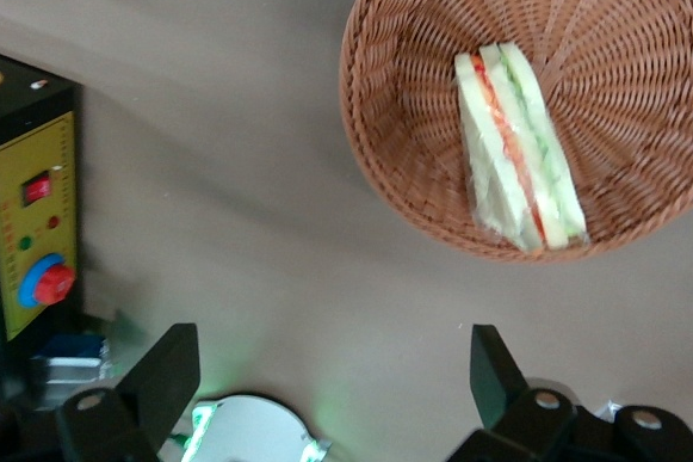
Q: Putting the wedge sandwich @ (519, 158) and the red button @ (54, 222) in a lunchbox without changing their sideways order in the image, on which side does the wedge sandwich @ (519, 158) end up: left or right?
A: Right.
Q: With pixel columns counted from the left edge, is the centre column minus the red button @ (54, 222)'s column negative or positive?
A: Positive.
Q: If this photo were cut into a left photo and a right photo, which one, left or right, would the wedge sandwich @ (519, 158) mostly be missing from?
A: Left.
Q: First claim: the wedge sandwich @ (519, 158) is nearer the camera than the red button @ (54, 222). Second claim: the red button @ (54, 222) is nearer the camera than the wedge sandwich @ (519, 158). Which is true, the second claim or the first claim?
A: The first claim.
